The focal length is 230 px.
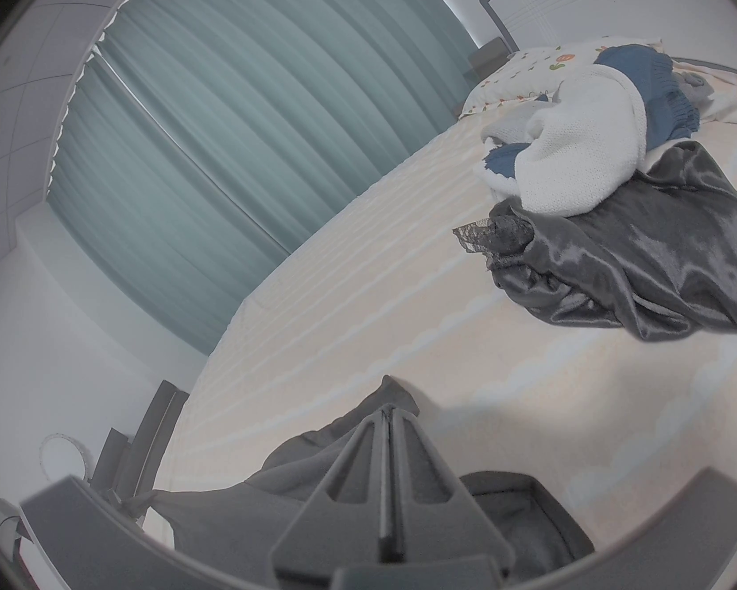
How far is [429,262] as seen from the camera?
0.28m

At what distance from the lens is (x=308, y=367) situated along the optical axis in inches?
12.26

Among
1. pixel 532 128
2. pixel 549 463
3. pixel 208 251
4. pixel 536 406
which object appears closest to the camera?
pixel 549 463

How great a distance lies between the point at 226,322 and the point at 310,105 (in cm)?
183.6

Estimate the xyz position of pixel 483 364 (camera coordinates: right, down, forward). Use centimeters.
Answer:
(8.4, 5.1, 15.2)

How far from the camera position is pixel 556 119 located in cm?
11.1

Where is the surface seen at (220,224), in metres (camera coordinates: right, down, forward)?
(-1.020, -0.476, 1.393)

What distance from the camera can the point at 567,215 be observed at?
0.405 ft

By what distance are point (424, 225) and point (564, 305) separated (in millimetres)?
265

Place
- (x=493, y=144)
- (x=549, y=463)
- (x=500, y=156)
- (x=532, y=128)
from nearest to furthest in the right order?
1. (x=549, y=463)
2. (x=532, y=128)
3. (x=500, y=156)
4. (x=493, y=144)

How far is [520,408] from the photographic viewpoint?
0.12 m

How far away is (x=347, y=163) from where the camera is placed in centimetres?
120.8

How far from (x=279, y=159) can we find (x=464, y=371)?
145.0 cm

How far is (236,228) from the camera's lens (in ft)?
4.62

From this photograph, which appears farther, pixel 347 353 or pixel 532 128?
pixel 347 353

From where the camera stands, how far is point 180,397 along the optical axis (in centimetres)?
161.2

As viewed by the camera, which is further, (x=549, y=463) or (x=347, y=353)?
(x=347, y=353)

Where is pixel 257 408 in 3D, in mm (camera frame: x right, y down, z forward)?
(-185, 186, 337)

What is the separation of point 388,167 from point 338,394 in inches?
51.45

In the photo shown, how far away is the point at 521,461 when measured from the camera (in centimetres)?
9.5

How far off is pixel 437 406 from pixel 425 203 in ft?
1.23

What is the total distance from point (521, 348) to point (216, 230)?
1.80 meters

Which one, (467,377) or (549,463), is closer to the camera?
(549,463)
